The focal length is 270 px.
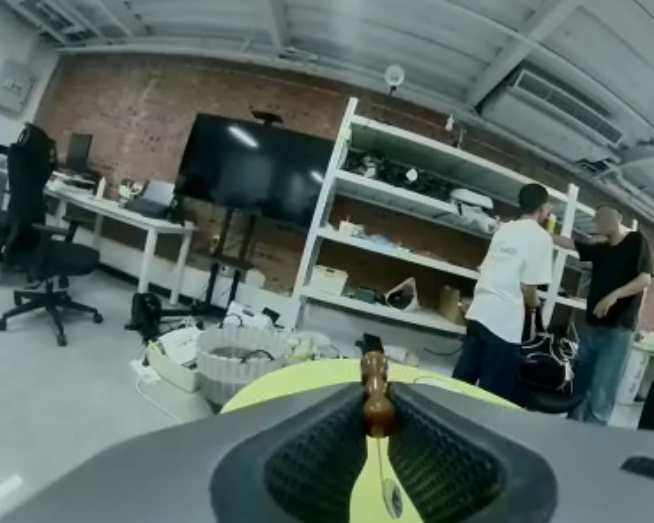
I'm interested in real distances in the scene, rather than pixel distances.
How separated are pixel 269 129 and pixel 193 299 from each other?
6.013 ft

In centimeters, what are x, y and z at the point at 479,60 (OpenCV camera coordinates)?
(143.3, -200.1, 197.8)

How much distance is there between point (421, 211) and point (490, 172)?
706mm

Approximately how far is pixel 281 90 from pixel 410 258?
7.411ft

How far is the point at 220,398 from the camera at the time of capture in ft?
3.96

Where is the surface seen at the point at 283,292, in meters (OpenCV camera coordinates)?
(-0.433, 0.307, 2.687)

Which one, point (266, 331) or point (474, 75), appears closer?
point (266, 331)

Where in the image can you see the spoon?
(377, 400)

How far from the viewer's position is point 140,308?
1.86 meters

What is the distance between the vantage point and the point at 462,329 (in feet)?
6.17

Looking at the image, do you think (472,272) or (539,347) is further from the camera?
(472,272)

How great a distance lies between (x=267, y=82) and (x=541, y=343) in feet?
11.49

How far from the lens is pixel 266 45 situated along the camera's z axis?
2565 millimetres

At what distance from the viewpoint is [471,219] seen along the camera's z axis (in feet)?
6.04

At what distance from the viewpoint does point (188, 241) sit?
8.455 feet

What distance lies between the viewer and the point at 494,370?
4.021 feet

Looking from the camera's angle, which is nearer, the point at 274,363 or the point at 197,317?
the point at 274,363

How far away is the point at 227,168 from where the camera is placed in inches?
87.31
